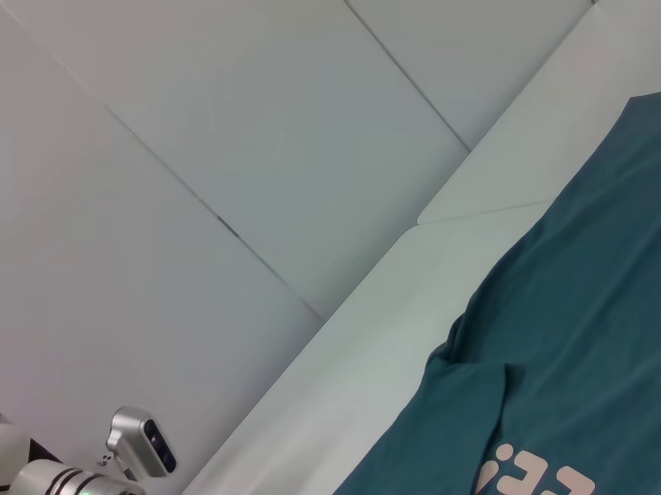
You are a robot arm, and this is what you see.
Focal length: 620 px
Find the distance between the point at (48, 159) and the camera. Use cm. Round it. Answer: 92 cm
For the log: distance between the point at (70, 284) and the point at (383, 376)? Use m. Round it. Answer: 0.50 m
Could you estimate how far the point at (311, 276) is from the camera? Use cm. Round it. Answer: 103 cm
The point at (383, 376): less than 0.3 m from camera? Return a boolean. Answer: False
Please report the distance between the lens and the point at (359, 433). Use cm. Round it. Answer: 64 cm
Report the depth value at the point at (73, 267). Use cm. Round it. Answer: 92 cm
